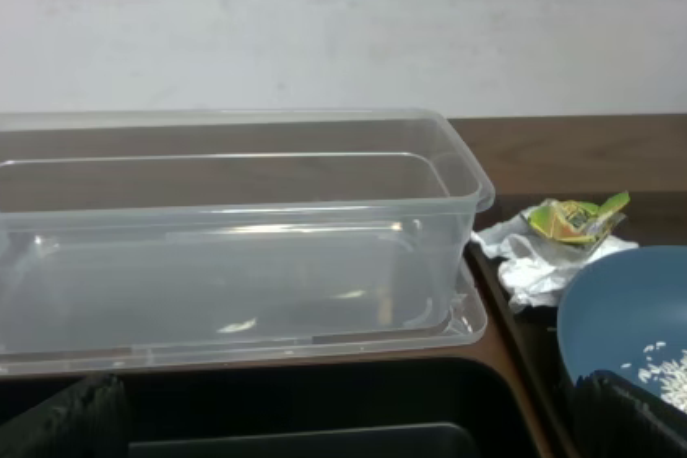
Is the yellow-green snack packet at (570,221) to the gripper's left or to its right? right
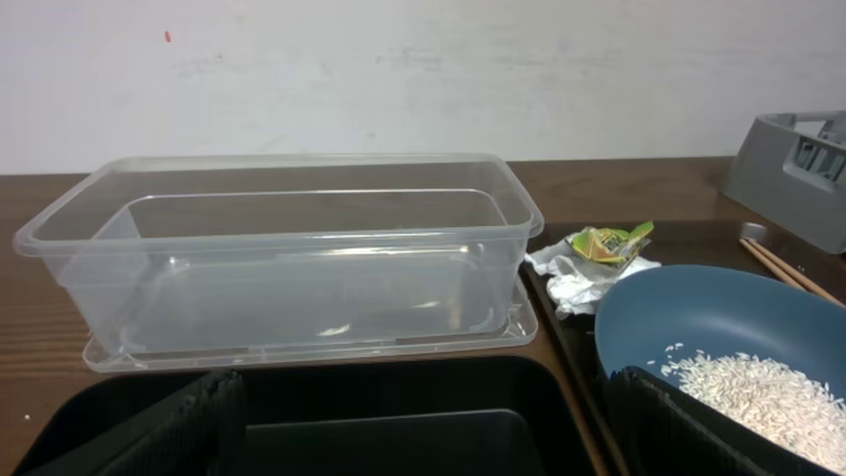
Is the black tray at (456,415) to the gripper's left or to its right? right
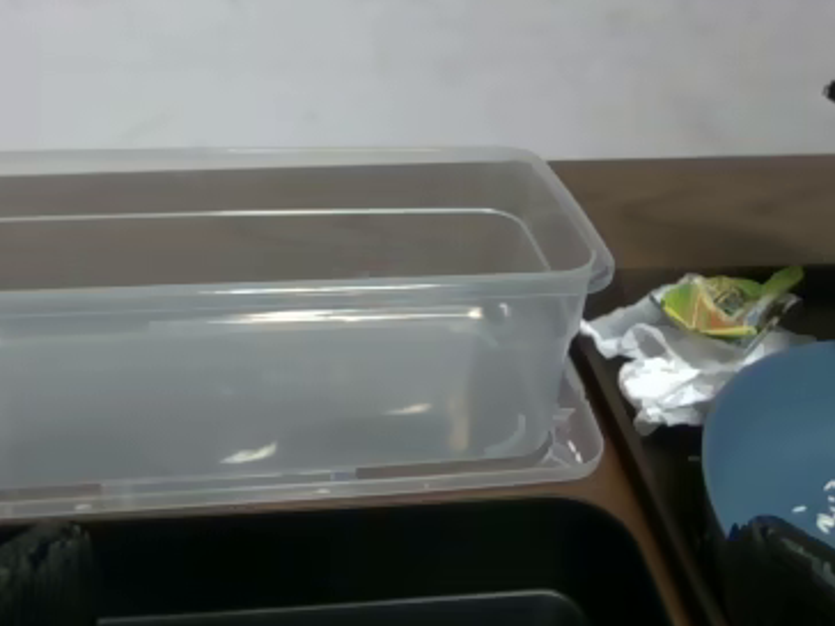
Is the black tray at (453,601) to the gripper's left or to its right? right
